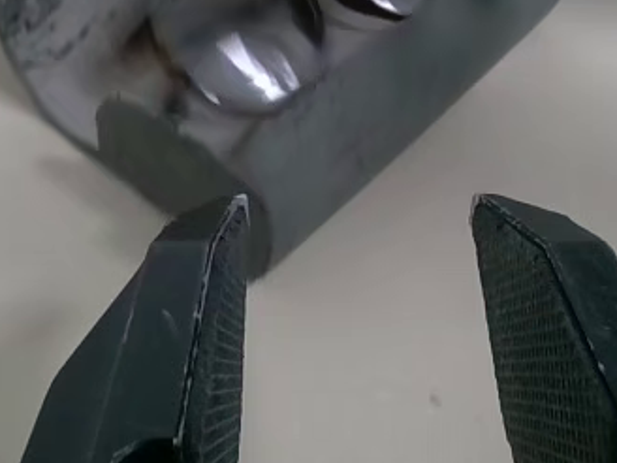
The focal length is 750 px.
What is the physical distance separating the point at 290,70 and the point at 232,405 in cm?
14.0

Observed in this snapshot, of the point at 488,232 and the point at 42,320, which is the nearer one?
the point at 488,232

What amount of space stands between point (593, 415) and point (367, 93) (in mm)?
121

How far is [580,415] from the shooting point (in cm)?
7.0

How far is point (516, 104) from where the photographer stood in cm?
22.3

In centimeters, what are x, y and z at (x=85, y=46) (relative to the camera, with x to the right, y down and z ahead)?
(-6.2, -5.1, 20.0)

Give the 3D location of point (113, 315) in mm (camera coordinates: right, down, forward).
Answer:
(-19, 8, 75)

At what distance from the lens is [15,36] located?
0.18 m

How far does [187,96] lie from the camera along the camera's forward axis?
0.654 feet

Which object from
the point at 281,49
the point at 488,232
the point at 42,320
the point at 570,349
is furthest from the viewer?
the point at 281,49

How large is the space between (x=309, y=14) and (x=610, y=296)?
16.6 centimetres

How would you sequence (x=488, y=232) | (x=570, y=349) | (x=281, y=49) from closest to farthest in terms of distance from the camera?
1. (x=570, y=349)
2. (x=488, y=232)
3. (x=281, y=49)

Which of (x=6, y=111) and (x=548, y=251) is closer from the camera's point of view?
(x=548, y=251)

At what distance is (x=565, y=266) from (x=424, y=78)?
0.398ft

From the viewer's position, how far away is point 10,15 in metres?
0.18

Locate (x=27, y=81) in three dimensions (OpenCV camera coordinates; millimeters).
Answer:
(-75, -40, 193)

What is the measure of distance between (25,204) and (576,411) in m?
0.14

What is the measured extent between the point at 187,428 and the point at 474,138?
0.16 meters

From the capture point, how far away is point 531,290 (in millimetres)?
83

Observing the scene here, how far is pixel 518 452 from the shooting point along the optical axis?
0.09 metres

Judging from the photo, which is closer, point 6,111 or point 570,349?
point 570,349

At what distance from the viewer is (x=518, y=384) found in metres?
0.09

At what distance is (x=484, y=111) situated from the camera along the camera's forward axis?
21.9 centimetres
